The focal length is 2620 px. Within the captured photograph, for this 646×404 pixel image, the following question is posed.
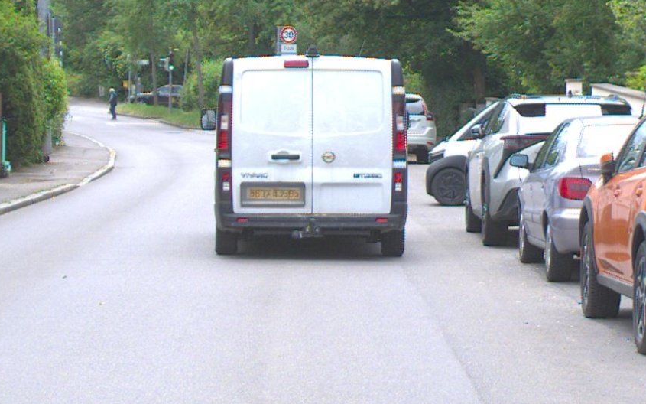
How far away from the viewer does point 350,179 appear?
24239 mm

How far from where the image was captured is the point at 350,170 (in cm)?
2424

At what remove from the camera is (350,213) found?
24.3 m

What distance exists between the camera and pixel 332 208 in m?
24.2

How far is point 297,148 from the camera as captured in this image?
954 inches

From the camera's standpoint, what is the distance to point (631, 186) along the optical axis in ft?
57.5

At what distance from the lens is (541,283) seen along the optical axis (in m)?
21.9
